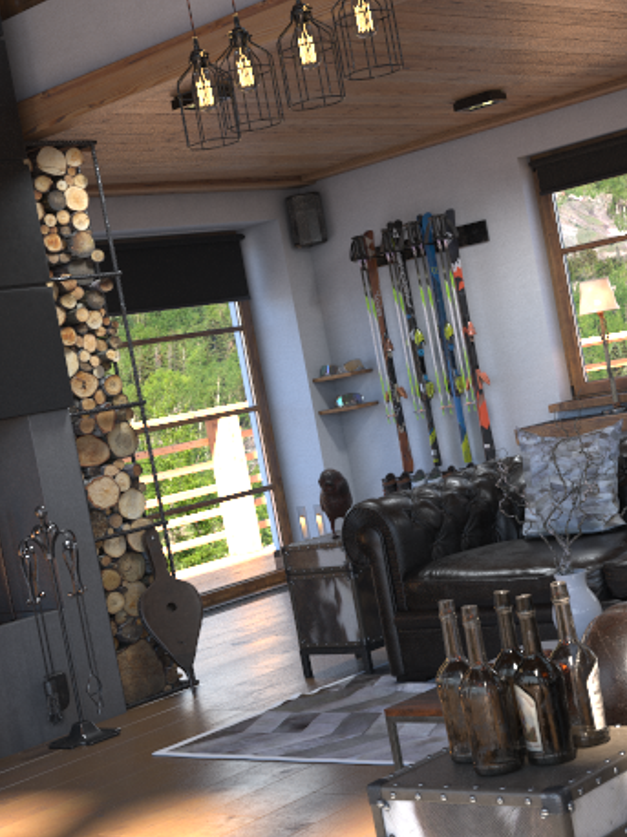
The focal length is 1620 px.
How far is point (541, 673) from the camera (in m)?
2.710
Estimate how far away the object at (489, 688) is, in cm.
275.0
